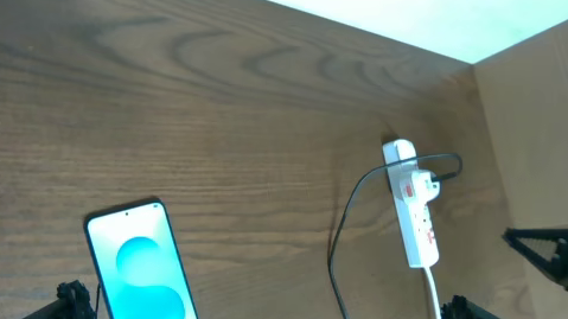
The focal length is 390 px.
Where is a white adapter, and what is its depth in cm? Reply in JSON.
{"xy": [415, 189], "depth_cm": 57.3}
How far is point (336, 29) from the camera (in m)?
0.62
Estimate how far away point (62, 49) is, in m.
0.36
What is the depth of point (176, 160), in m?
0.40
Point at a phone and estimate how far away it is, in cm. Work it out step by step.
Pixel: (128, 230)
Opposite edges: (107, 304), (186, 281)
Apparent span = √((186 - 107)² + (304 - 281)²) = 82 px
Real span ≈ 7.3 cm
Depth = focal length × real span / apparent span = 390 × 7.3 / 82 = 34.7 cm
